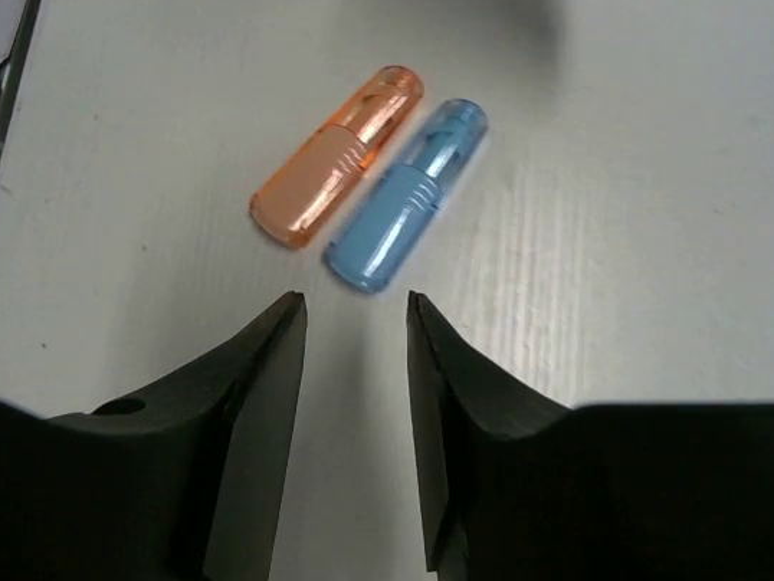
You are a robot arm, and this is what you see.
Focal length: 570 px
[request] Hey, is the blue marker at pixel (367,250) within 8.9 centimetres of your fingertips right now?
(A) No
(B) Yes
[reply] (B)
